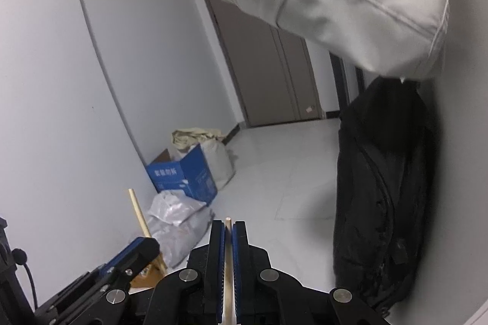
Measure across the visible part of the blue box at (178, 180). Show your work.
Physical size ~ 35.8 cm
Edges: (156, 189), (209, 169)
Size in pixels = sqrt((209 - 156)**2 + (189 - 169)**2) = 57 px
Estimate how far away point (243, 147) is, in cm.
218.9
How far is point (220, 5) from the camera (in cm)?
197.0
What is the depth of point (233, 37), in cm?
212.5
